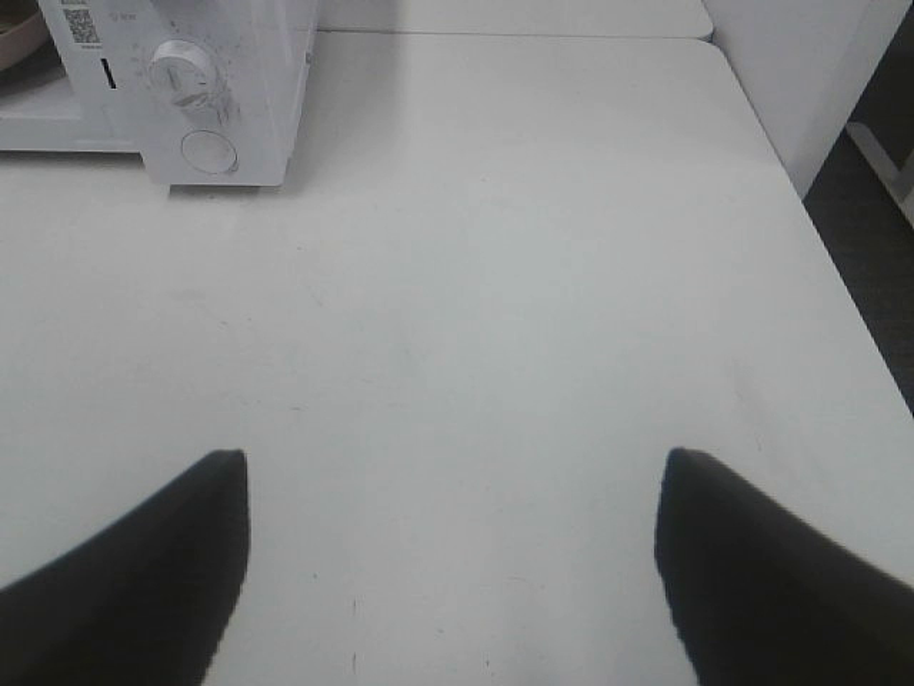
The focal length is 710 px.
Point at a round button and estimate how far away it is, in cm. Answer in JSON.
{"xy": [209, 150], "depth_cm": 48.5}
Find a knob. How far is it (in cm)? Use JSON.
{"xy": [180, 73], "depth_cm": 42.3}
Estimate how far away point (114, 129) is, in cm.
47.2
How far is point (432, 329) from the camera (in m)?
0.45
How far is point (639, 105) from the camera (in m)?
0.62
